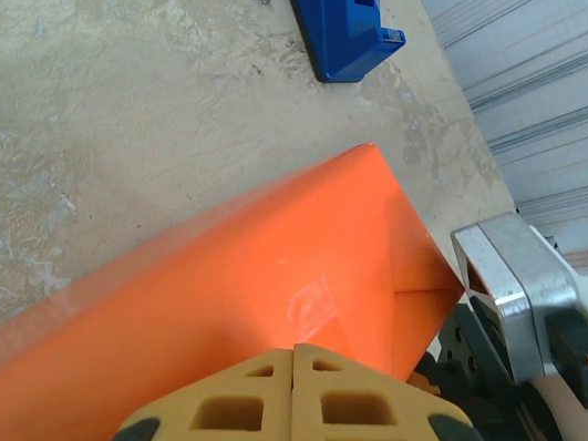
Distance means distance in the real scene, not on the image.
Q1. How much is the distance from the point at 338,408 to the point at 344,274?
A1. From the point at 338,408 to the point at 344,274 it is 5.1 cm.

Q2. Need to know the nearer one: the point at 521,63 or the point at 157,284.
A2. Looking at the point at 521,63 and the point at 157,284, what sits nearer the lens is the point at 157,284.

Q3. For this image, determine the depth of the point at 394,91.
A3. The range from the camera to the point at 394,91 is 47.5 cm.

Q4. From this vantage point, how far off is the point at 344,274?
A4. Relative to the camera, the point at 344,274 sits at a depth of 12.1 cm.

